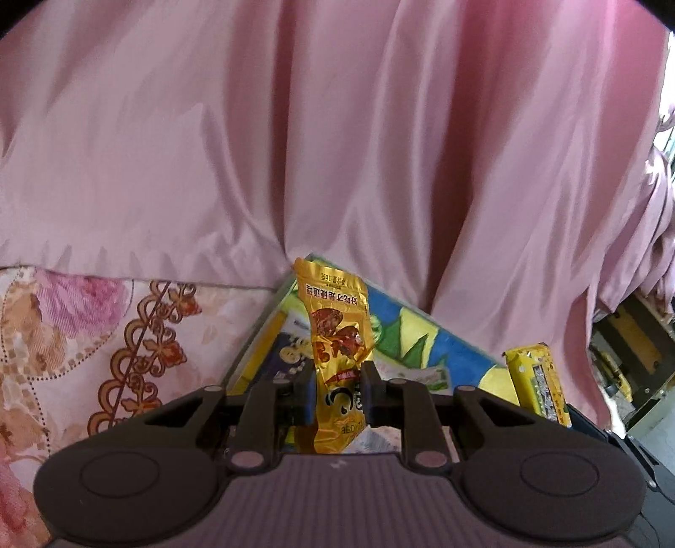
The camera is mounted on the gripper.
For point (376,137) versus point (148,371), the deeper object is point (376,137).
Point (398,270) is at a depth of 0.416 m.
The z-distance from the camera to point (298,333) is 0.272 m.
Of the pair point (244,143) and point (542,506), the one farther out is point (244,143).
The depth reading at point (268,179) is 0.330 m.
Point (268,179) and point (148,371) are 0.241 m apart.
